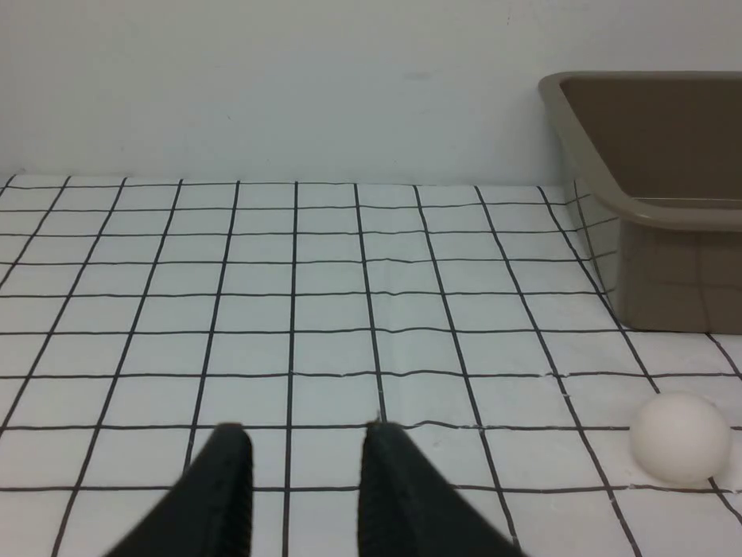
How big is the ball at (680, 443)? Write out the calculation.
True span ≈ 4.2 cm
Endpoints: (680, 392), (680, 487)
Apparent span = 487 - 392 = 95 px
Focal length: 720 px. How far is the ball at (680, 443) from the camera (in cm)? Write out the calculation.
Distance = focal length · true span / apparent span = 720 · 4.2 / 95 = 31.8 cm
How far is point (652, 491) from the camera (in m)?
0.313
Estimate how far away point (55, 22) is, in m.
0.531
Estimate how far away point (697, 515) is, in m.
0.304
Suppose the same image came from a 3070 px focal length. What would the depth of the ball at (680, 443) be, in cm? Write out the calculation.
Distance = focal length · true span / apparent span = 3070 · 4.2 / 95 = 135.7 cm
